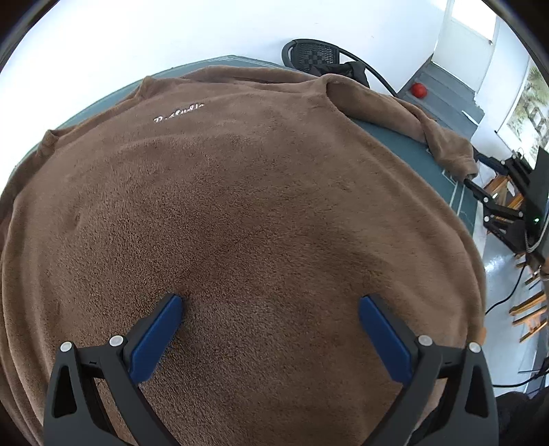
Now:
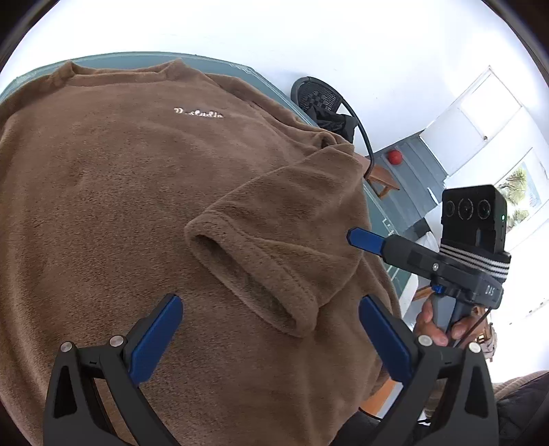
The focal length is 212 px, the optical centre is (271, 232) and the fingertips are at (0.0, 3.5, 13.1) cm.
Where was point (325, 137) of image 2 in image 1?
[328, 80]
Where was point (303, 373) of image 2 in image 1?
[350, 378]
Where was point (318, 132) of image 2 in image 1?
[318, 78]
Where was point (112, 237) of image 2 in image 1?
[104, 262]
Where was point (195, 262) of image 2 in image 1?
[184, 261]
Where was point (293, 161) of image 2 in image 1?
[295, 115]
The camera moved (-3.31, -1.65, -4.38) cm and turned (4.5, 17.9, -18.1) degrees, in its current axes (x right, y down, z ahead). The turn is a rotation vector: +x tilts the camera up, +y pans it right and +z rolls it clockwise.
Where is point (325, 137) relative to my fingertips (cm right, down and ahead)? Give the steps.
In image 1: (328, 80)
Lens distortion: too large to triangulate
Estimated depth ≈ 29.3 cm
Right of the camera ≈ 8.2 cm
Down from the camera ≈ -14.5 cm
From the fingertips = (right, down, depth) − fingertips = (8.2, -14.5, 29.3) − (0.0, 3.5, 13.1) = (8.2, -18.0, 16.2) cm
Would closing now pinch that exact spot? no
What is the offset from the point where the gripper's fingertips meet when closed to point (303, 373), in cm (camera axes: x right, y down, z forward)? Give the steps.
In image 1: (350, 378)
Lens distortion: large, but it has little effect on this depth
Without the rotation = (350, 378) rotated by (-4.5, -17.9, 18.1) degrees = (232, 406)
Disparity in x = 232 − 303 = -71 px
Pixels from centre = 232 − 271 = -39 px
Depth = (focal length × move right − pixels from centre × move ahead) / disparity = (212 × (-3.31) − (-39) × (-4.38)) / (-71) = (-701.72 − 170.82) / (-71) = -872.54 / (-71) = 12.3 cm
Right of the camera ≈ 2.2 cm
Down from the camera ≈ 9.8 cm
From the fingertips = (right, down, depth) − fingertips = (2.2, 9.8, 12.3) − (0.0, 3.5, 13.1) = (2.2, 6.3, -0.8) cm
Would closing now pinch that exact spot? no
